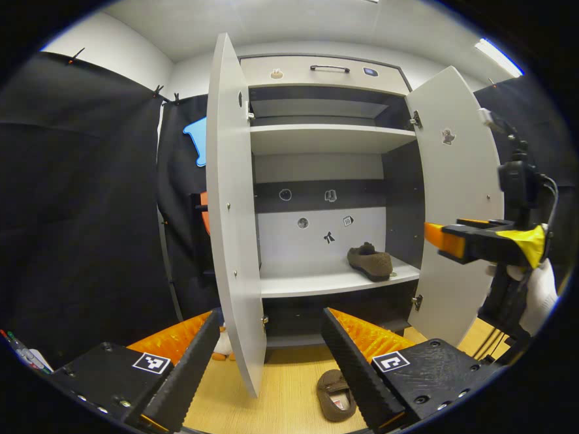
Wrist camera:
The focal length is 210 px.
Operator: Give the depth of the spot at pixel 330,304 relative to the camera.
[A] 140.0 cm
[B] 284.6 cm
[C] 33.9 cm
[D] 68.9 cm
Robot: D
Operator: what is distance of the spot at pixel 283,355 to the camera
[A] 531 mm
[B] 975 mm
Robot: A
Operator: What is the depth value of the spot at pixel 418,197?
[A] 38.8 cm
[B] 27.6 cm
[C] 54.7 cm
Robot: C
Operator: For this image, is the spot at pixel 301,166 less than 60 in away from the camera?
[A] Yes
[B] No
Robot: A
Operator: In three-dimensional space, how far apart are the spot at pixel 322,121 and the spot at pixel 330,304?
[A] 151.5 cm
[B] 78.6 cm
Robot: B
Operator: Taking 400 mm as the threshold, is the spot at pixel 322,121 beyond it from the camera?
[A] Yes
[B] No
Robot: A
